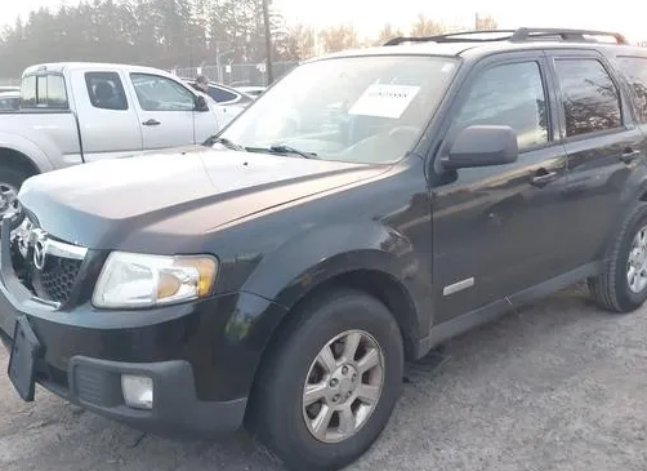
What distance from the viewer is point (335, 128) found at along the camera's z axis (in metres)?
3.81

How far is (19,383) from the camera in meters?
3.00

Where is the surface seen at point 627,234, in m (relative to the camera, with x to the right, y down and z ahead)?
(2.04, -0.01, 4.76)

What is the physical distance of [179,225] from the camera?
8.87 feet

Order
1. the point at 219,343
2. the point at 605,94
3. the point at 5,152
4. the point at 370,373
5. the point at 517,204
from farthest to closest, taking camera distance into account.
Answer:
the point at 5,152
the point at 605,94
the point at 517,204
the point at 370,373
the point at 219,343

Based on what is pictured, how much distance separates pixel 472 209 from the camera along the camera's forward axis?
3.57 m

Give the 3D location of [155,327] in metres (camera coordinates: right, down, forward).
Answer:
(-0.61, 0.33, 2.58)

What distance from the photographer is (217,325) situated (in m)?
2.62

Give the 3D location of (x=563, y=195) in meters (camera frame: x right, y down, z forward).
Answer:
(1.40, -0.23, 4.13)

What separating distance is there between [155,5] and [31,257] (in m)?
48.3

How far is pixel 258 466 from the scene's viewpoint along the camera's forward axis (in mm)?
3222

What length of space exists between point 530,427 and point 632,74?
2725 mm

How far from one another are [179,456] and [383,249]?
4.46ft

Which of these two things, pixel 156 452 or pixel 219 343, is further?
pixel 156 452

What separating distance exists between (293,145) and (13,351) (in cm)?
171

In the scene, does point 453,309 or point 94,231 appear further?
point 453,309

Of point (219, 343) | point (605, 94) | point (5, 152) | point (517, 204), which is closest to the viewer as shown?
point (219, 343)

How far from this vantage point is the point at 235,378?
2.69 meters

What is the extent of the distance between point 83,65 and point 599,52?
6.39 meters

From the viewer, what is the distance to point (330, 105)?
3977 millimetres

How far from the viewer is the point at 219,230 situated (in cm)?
267

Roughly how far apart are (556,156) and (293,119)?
152cm

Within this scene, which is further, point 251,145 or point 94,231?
point 251,145
